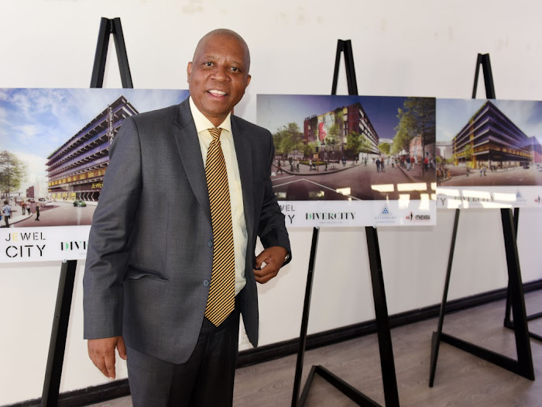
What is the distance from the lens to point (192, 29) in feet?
7.95

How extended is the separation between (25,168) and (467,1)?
137 inches

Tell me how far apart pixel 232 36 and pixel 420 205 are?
55.4 inches

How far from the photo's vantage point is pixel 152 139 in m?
1.14

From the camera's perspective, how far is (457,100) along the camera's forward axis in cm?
263

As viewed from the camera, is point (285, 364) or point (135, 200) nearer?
point (135, 200)

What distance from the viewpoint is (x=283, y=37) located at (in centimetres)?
271

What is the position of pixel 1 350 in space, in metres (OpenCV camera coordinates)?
(-1.43, 0.78, 2.14)

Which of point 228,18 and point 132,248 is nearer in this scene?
point 132,248

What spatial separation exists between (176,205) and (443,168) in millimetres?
2131

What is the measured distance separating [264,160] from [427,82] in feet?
7.86

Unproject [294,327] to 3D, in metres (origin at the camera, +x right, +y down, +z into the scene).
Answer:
(0.17, 0.90, 2.97)

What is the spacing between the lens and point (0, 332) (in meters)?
2.13

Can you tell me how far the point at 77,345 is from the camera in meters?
2.30

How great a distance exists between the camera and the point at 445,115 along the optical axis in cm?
266

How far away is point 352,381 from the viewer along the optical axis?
265 centimetres

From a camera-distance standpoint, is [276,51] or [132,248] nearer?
[132,248]

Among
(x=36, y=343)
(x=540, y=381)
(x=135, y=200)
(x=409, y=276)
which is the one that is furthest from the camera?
(x=409, y=276)

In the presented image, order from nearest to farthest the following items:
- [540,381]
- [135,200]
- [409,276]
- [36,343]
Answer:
[135,200] → [36,343] → [540,381] → [409,276]

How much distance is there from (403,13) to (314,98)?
153 cm

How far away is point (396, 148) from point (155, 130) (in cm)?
150

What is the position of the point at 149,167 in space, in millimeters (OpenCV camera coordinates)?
(-336, -99, 1126)

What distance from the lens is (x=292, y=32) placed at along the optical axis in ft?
8.98
